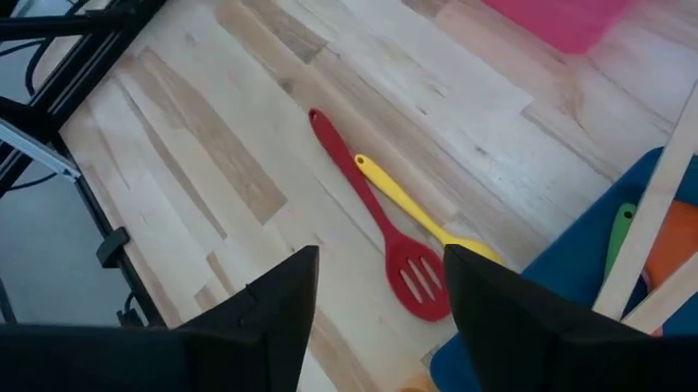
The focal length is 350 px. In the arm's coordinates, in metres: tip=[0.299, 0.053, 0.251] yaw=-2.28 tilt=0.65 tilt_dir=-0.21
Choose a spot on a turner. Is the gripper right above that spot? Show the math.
Turner: pixel (413, 269)
Where the gripper would land: (451, 266)
Offset right in the picture ≈ -0.037 m
Offset up in the picture ≈ -0.003 m
Picture right, in the arm's axes = (cos(yaw), sin(yaw)) = (cos(-2.28), sin(-2.28)) = (-0.651, -0.759)
Picture up, in the arm's axes = (-sin(yaw), cos(yaw)) = (0.759, -0.651)
Move = offset right * picture right + offset up * picture up = -0.037 * (-0.651, -0.759) + (-0.003) * (0.759, -0.651) = (0.022, 0.030) m
New position = tip + move = (0.299, 0.053) + (0.022, 0.030) = (0.321, 0.083) m
Distance to move = sqrt(0.022^2 + 0.030^2) = 0.037 m
Lined up (within 0.02 m)? 0.037 >= 0.02, so no
